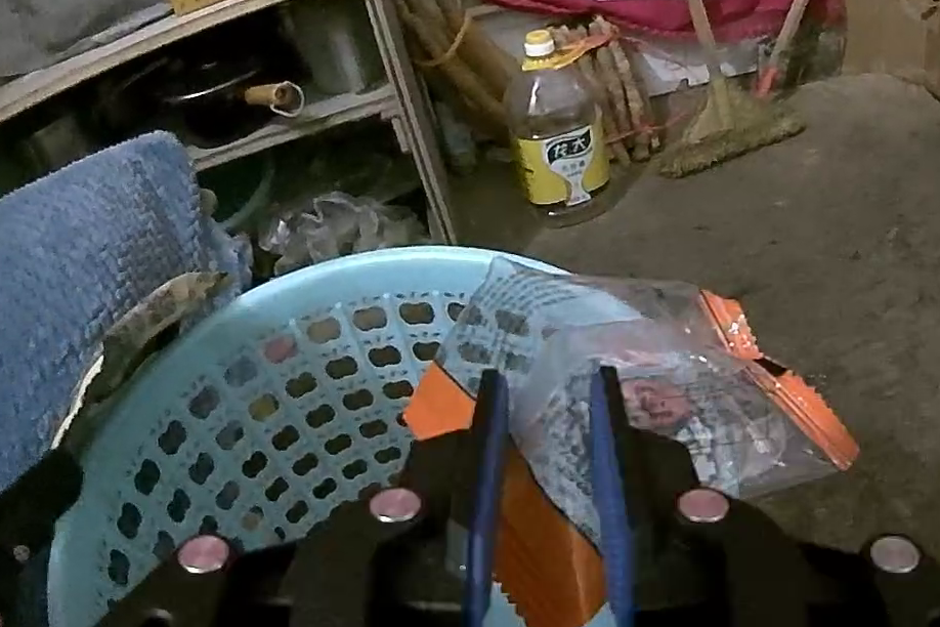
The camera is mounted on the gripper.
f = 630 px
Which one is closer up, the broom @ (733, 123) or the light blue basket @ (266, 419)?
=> The light blue basket
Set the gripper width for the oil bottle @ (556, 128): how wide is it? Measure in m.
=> Approximately 0.157 m
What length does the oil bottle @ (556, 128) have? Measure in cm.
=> Approximately 34.2 cm
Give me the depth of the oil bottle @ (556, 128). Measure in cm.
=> Approximately 105.4 cm
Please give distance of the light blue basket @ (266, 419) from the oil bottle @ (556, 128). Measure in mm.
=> Approximately 827 mm
